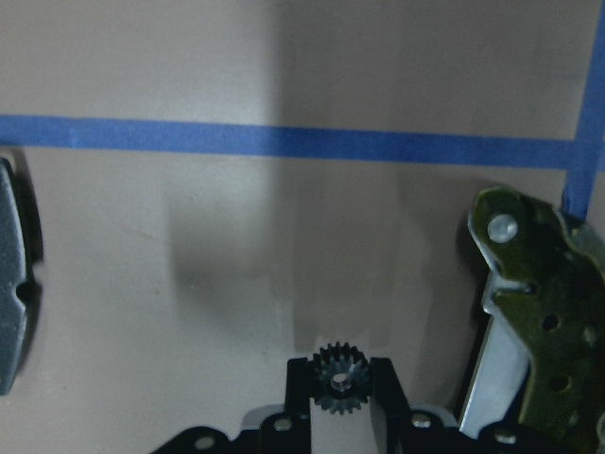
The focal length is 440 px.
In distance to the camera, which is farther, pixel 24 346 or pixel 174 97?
pixel 24 346

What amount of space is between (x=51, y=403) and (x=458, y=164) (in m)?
0.17

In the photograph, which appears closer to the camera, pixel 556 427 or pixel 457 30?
pixel 457 30

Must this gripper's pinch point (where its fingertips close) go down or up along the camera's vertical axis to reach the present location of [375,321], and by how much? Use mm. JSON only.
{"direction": "up", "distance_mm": 23}

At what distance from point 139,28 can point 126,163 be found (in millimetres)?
41

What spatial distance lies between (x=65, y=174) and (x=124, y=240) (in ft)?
0.09

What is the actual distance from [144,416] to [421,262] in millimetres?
122

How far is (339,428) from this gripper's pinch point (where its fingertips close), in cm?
3.0

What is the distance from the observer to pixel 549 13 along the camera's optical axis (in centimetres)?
13.3

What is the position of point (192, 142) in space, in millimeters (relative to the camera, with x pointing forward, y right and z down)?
(139, -36, -27)

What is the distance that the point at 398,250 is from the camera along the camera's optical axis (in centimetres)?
15.4

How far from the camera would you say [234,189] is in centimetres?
14.5

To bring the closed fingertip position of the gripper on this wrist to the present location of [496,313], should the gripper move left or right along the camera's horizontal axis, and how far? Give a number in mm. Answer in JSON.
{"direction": "right", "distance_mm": 53}

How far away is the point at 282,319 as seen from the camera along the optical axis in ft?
0.53

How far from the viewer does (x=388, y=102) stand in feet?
0.46

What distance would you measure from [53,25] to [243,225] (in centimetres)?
8.1

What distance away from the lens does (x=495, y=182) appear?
0.15 m

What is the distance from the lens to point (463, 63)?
0.14 m

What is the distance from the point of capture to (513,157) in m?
0.15

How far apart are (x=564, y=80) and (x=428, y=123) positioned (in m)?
0.04

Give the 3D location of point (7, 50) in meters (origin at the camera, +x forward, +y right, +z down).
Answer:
(0.128, -0.089, -0.052)

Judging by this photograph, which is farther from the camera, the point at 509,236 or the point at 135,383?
the point at 135,383

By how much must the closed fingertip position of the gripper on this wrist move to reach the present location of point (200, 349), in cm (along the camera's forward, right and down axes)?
(0.2, -5.1, -1.3)

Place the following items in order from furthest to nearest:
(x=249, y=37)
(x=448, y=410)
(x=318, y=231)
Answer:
1. (x=448, y=410)
2. (x=318, y=231)
3. (x=249, y=37)

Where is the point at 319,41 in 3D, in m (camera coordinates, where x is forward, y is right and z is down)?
(0.132, 0.004, -0.056)

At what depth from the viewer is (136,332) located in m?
0.16

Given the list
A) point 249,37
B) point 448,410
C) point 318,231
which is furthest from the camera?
point 448,410
